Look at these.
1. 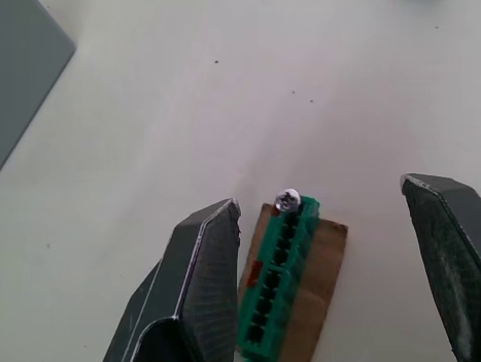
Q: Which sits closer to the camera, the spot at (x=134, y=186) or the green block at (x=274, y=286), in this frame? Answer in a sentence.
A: That would be the green block at (x=274, y=286).
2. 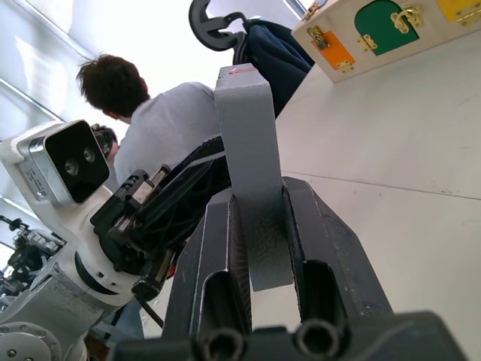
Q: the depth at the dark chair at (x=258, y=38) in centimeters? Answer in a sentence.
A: It's roughly 89.4 centimetres from the lens.
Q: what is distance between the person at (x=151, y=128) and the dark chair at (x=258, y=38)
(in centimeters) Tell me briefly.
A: About 44.9 centimetres apart.
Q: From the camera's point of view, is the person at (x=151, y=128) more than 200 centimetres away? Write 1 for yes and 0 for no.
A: 0
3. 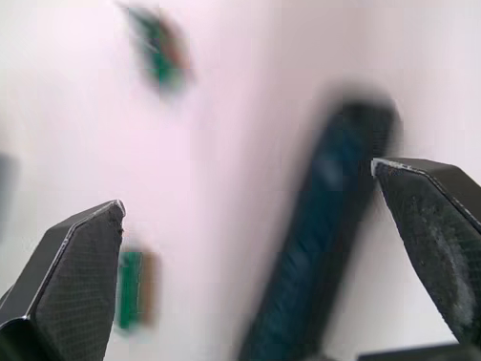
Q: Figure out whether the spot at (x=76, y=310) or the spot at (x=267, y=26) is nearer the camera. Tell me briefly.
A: Looks like the spot at (x=76, y=310).
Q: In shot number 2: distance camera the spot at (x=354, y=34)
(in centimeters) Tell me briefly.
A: Approximately 46.8 centimetres.
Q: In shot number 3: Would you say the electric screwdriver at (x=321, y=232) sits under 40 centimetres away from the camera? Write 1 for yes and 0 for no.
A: 1
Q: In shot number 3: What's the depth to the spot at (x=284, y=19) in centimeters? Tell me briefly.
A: Depth: 18.3 centimetres.
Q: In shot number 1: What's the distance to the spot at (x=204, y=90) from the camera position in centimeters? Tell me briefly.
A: About 14.8 centimetres.
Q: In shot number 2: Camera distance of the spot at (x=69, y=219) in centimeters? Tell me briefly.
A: Maybe 15.9 centimetres.
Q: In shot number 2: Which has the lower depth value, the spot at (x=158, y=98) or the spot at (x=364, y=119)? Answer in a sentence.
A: The nearer one is the spot at (x=364, y=119).
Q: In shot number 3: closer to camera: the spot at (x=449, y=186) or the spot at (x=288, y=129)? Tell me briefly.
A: Should be the spot at (x=449, y=186).
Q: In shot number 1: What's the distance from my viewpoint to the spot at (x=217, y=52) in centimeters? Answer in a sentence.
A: It's about 15.4 centimetres away.
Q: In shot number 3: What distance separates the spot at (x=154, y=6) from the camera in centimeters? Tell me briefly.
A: Depth: 20.3 centimetres.
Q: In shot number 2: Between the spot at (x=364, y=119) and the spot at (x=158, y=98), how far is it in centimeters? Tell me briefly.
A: About 77.4 centimetres, straight-line.
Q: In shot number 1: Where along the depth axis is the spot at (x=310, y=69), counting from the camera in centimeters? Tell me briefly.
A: Approximately 14.3 centimetres.
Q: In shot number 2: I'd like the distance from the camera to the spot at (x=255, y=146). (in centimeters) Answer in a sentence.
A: Its depth is about 8.5 centimetres.
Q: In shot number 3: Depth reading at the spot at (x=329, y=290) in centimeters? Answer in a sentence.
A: I'd estimate 16.4 centimetres.
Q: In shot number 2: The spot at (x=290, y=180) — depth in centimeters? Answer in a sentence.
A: Its depth is about 9.4 centimetres.
